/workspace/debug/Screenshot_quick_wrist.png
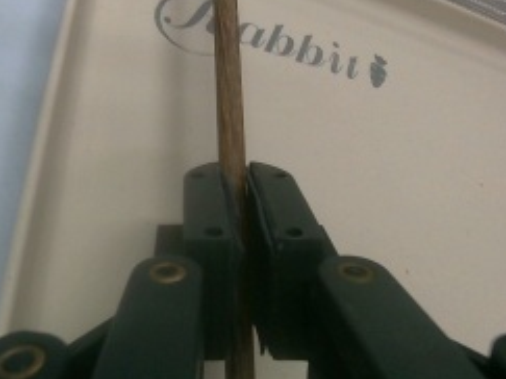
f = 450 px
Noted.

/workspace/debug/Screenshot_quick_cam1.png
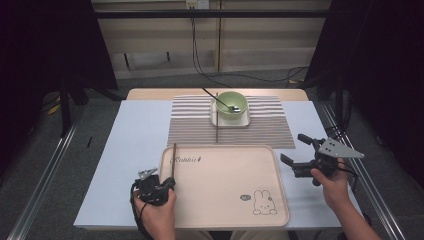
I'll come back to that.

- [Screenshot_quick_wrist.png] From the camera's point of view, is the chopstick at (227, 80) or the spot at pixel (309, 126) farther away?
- the spot at pixel (309, 126)
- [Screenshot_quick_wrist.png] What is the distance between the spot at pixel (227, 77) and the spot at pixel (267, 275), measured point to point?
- roughly 2.2 inches
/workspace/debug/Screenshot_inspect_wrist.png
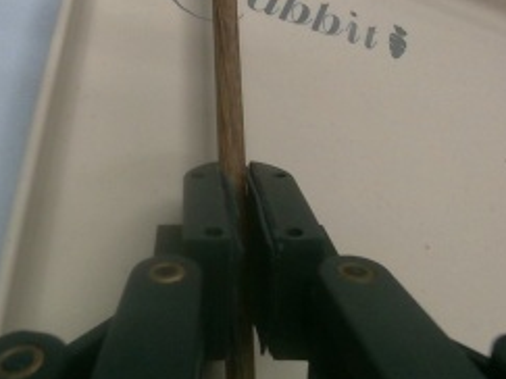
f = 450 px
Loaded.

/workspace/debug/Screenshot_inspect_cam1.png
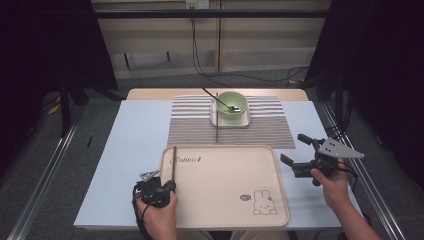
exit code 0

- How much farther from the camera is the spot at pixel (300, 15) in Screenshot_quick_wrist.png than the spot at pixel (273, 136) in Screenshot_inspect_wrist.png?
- 1.9 inches
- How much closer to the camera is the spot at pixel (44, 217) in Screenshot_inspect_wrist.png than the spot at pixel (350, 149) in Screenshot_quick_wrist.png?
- 2.8 inches
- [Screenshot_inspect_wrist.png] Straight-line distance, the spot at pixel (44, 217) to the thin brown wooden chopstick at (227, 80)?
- roughly 2.4 inches
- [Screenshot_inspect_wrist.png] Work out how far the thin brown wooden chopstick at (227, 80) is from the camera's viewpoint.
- roughly 4.9 inches
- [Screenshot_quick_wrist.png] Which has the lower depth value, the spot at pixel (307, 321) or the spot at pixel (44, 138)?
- the spot at pixel (307, 321)
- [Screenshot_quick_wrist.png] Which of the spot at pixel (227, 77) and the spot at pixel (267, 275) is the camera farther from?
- the spot at pixel (227, 77)
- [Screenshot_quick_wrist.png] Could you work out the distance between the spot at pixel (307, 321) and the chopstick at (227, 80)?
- roughly 2.5 inches
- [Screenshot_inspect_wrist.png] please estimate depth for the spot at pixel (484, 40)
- roughly 8.7 inches
